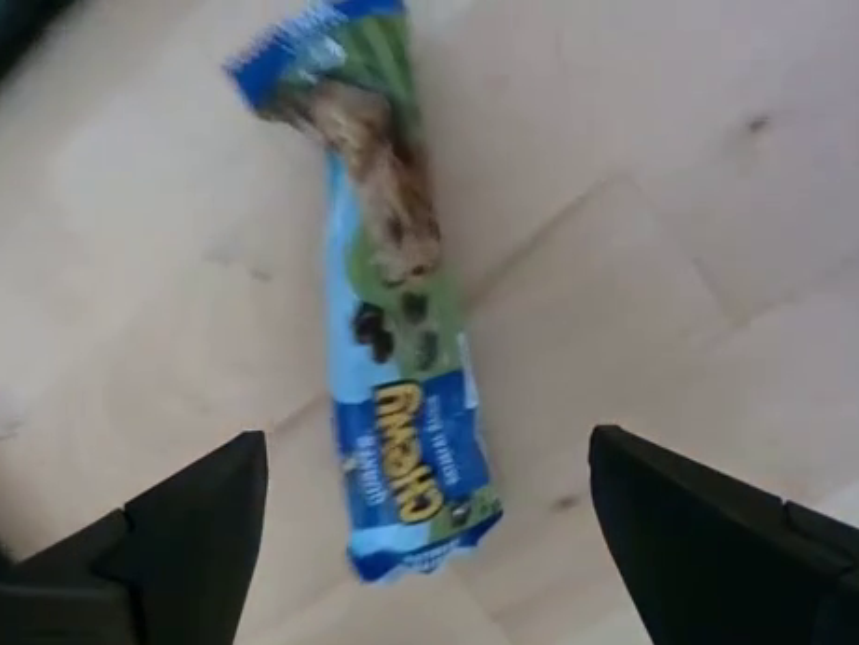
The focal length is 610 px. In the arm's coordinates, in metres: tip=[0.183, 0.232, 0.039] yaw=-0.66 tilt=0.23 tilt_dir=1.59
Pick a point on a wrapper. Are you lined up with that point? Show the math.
Wrapper: at (323, 75)
Where the gripper would land: (429, 410)
Gap right in the picture: about -0.023 m
Gap up in the picture: about 0.070 m
Picture right, in the arm's axes = (cos(yaw), sin(yaw)) = (cos(-0.66), sin(-0.66)) = (0.790, -0.613)
Picture up, in the arm's axes = (-sin(yaw), cos(yaw)) = (0.613, 0.790)
Move = gap right * picture right + gap up * picture up = -0.023 * (0.790, -0.613) + 0.070 * (0.613, 0.790) = (0.025, 0.069) m
Target = tip + move = (0.183, 0.232) + (0.025, 0.069) = (0.208, 0.301) m
Distance to move = sqrt(0.025^2 + 0.069^2) = 0.073 m
Lined up (within 0.02 m)? 0.073 >= 0.02, so no
